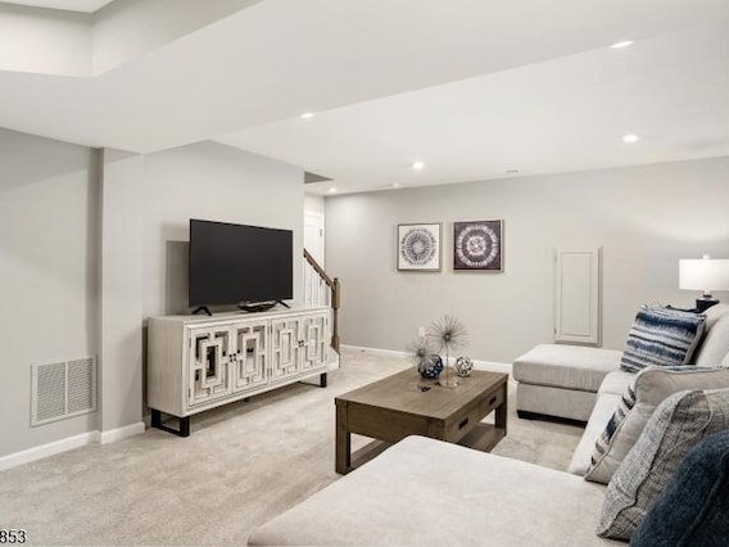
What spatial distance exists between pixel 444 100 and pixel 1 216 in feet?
9.38

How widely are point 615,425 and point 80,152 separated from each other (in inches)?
139

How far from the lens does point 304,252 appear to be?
206 inches

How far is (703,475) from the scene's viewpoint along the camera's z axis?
800 mm

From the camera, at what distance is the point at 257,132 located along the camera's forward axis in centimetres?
383

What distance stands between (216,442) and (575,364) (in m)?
2.75

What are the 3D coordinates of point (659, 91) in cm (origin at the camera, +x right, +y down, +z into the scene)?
(182, -112, 284)

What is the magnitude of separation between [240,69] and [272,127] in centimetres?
171

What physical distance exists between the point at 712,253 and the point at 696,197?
22.7 inches

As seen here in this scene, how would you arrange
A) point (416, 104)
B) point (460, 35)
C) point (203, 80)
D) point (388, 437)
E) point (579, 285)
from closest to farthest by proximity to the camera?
point (460, 35)
point (203, 80)
point (388, 437)
point (416, 104)
point (579, 285)

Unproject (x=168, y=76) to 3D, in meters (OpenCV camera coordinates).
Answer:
(-0.87, -0.87, 2.06)

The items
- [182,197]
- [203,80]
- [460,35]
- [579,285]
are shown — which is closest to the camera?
[460,35]

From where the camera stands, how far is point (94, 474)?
108 inches

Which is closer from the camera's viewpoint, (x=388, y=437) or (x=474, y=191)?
(x=388, y=437)

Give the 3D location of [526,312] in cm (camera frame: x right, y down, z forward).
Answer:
(191, 46, 543)

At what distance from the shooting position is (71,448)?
3.12m

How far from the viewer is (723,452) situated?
0.79 m

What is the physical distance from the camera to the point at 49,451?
302cm

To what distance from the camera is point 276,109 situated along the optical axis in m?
2.53

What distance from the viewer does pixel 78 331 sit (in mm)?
3216

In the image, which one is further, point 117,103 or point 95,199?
point 95,199

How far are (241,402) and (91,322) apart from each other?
4.76ft

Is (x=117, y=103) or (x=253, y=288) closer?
(x=117, y=103)
